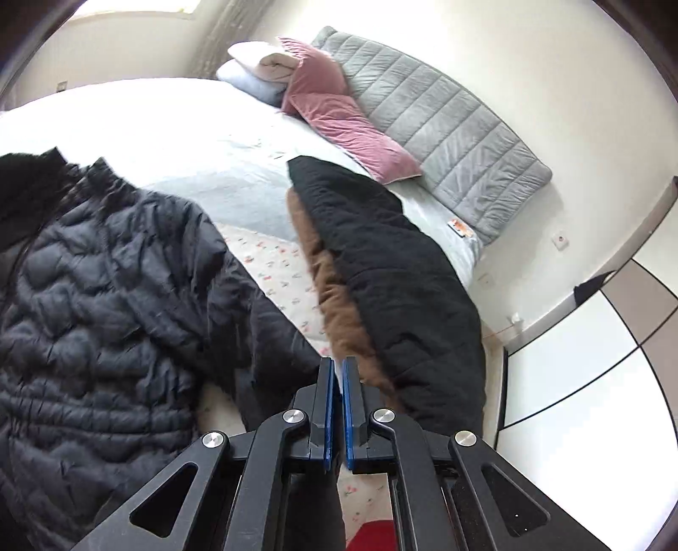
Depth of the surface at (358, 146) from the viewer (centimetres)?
98.0 cm
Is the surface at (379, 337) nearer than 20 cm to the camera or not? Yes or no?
no
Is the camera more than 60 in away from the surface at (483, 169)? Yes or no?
no
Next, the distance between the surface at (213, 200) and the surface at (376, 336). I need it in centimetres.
39.4 cm
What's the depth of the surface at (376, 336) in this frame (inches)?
12.4 in
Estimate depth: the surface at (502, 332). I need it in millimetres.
1422 mm
